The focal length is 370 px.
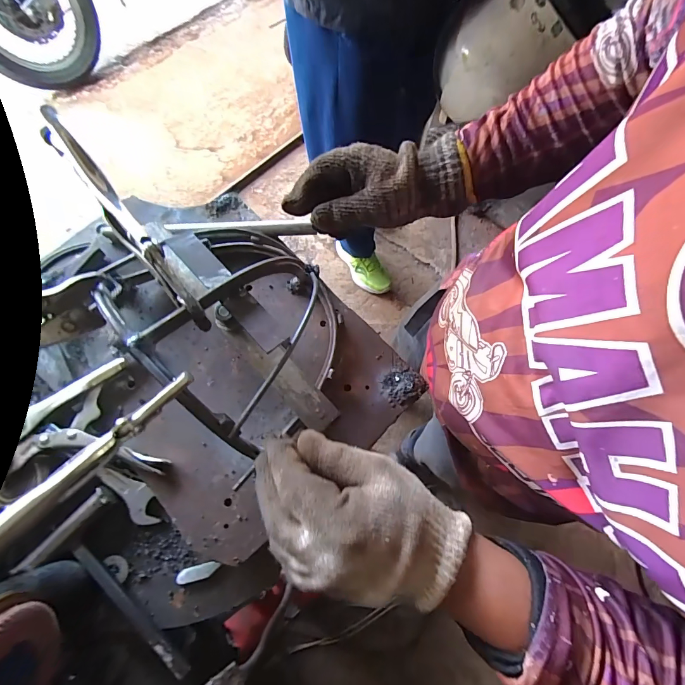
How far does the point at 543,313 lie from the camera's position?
0.219 m

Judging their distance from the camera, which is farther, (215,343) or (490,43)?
(490,43)

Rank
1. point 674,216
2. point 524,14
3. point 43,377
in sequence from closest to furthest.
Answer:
point 674,216
point 43,377
point 524,14

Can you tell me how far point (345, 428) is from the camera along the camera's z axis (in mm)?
382

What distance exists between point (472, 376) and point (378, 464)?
0.098 m

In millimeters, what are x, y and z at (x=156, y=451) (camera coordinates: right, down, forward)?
(-186, 109, 367)

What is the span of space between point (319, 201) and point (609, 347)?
285mm

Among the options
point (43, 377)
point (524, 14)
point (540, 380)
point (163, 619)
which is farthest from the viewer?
point (524, 14)

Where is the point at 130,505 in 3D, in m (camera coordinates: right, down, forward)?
(-0.210, 0.162, 0.364)

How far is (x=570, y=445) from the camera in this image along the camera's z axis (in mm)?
229

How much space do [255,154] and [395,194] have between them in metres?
1.453

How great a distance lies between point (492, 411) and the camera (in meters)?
0.268

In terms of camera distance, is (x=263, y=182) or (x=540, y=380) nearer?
(x=540, y=380)

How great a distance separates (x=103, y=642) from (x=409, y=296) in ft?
4.080

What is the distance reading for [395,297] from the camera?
1.379 m

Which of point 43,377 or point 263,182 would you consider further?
point 263,182

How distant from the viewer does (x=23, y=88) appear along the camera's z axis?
6.057 feet

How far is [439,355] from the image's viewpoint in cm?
33.0

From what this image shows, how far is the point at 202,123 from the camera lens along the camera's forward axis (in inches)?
66.44

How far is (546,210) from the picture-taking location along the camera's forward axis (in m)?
0.221

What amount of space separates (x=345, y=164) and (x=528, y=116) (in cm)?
16.2

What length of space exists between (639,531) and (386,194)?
303 millimetres

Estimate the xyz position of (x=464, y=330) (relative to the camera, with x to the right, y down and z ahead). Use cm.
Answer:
(9.6, -1.0, 28.8)
